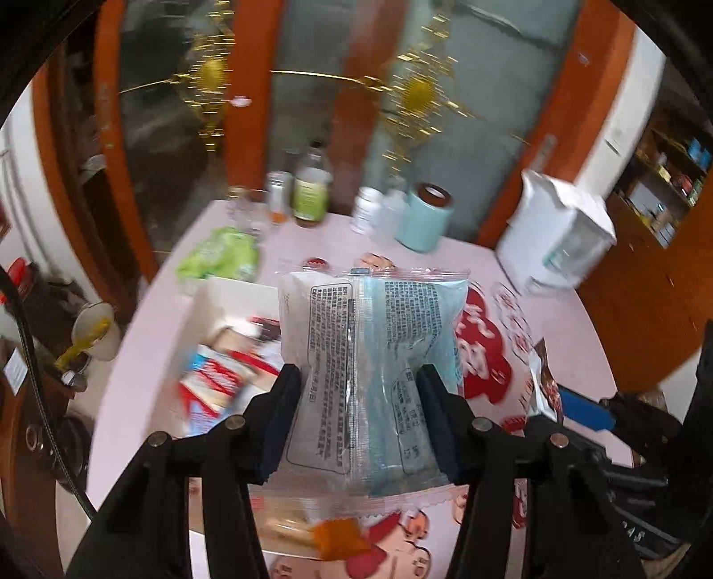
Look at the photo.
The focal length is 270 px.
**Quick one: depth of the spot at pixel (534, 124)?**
445 millimeters

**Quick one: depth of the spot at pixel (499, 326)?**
525 millimeters

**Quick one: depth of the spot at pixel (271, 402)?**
86 millimeters

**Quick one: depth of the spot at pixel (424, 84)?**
413 millimeters

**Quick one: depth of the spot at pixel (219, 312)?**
388 millimeters

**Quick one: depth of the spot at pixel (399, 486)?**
83 millimeters

